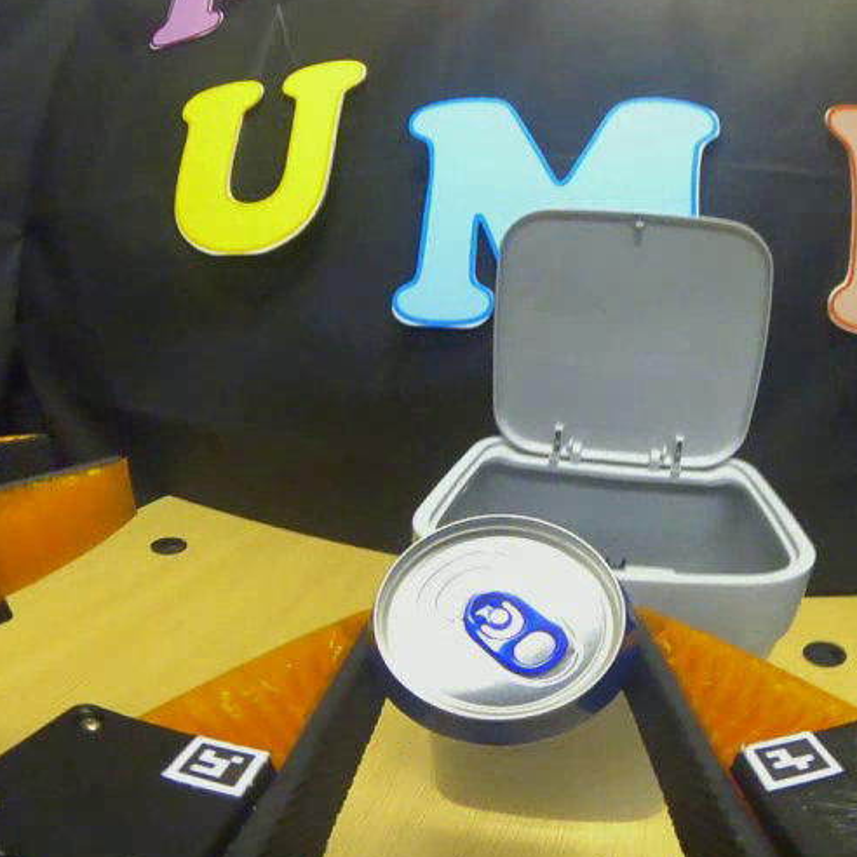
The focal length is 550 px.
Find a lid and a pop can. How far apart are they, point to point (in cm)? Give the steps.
Lid: at (629, 290), depth: about 36.4 cm
Pop can: at (499, 612), depth: about 12.3 cm
Gap in the image plane: about 16.0 cm
Depth gap = 36.4 - 12.3 = 24.1 cm
Distance = sqrt(gap in the image plane^2 + depth gap^2) = sqrt(16.0^2 + 24.1^2) = 28.9 cm
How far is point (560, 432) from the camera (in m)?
0.406
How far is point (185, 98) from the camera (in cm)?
65.8
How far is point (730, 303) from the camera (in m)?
0.353
